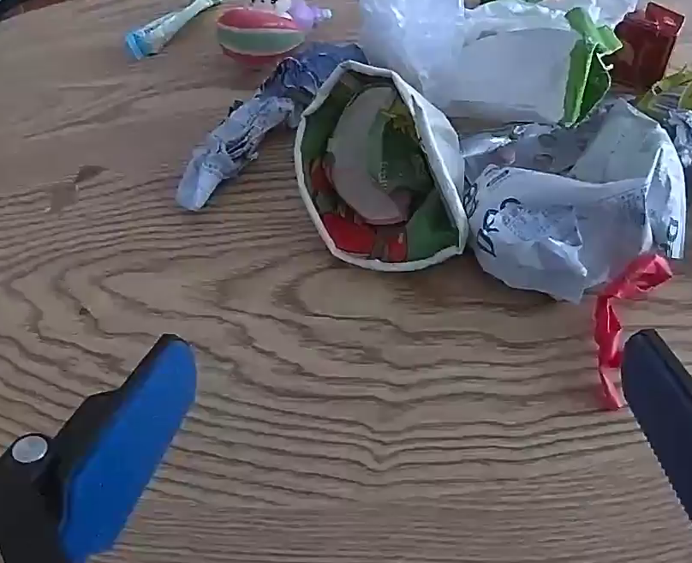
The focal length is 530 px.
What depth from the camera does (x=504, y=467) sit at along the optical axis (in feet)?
0.586

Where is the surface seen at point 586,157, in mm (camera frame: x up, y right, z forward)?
(52, 105, 209)

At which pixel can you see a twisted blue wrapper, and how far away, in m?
(247, 131), 0.259 m

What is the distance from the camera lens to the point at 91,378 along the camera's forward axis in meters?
0.211

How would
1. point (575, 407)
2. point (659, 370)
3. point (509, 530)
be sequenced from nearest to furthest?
point (659, 370)
point (509, 530)
point (575, 407)

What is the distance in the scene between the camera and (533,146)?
222 mm

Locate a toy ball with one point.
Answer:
(260, 32)

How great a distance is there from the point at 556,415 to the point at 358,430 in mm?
75

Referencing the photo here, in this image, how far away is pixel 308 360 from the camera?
0.211m

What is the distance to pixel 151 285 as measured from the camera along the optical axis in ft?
0.776

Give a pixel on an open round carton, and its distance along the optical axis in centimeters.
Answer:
(380,170), 21.9 centimeters

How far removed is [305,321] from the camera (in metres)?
0.221

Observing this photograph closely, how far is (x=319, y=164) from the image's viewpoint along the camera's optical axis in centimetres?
23.5

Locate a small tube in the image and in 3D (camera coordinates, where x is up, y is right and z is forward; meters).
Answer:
(170,20), at (0.191, -0.138, 0.350)

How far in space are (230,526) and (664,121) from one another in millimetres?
272

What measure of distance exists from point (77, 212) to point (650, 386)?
279 millimetres

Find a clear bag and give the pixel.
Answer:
[427, 20]

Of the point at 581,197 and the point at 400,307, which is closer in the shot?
the point at 581,197

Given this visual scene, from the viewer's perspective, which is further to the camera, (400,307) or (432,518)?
(400,307)

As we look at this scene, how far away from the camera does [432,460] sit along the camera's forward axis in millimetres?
183

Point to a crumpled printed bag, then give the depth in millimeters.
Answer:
(573, 217), 194 millimeters

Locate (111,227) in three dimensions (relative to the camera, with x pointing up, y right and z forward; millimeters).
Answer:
(24, -124, 258)

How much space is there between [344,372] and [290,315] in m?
0.035
